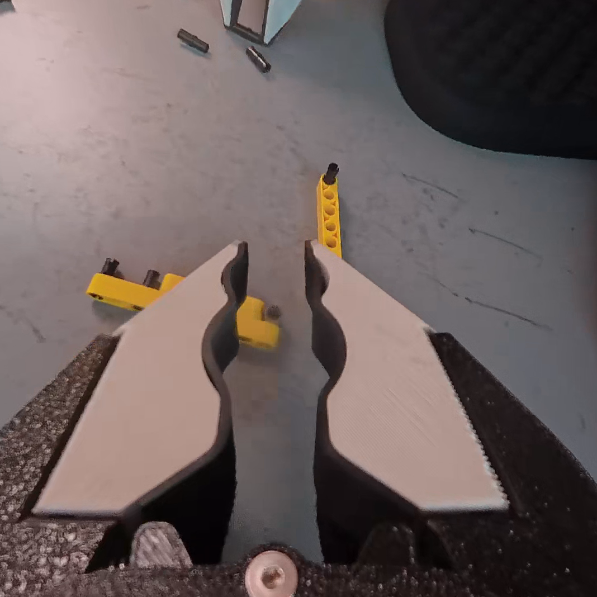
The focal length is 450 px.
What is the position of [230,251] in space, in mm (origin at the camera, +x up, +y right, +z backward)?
(13, -19, -126)

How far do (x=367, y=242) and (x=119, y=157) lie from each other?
0.375 feet

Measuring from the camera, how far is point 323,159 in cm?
21.5

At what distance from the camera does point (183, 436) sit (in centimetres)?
7.3

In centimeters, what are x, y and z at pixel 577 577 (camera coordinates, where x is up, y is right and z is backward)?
(-3.5, 3.5, -5.8)

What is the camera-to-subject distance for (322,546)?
149 millimetres

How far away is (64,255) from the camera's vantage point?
0.170 m

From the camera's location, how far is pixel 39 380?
15.1cm

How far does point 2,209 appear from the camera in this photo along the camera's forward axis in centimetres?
17.2

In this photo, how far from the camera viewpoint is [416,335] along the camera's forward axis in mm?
97

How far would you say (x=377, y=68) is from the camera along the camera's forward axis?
0.810ft

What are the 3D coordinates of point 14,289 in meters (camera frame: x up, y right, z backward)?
(0.004, -0.104, -0.161)

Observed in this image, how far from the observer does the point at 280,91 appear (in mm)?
226
